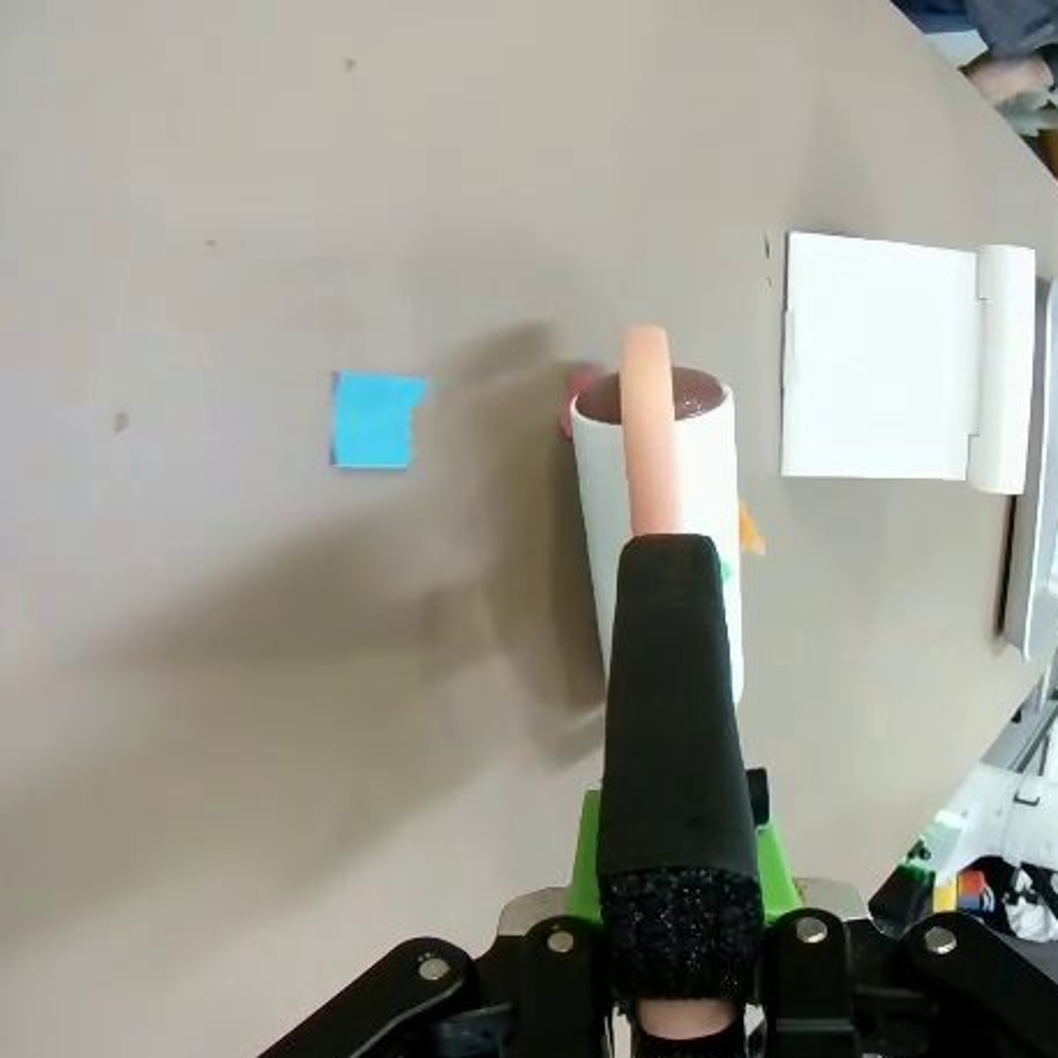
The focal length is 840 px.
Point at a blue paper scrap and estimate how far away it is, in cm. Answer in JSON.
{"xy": [375, 421], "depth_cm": 19.5}
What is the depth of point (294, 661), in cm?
18.8
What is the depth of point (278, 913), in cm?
19.1
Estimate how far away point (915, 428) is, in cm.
34.1
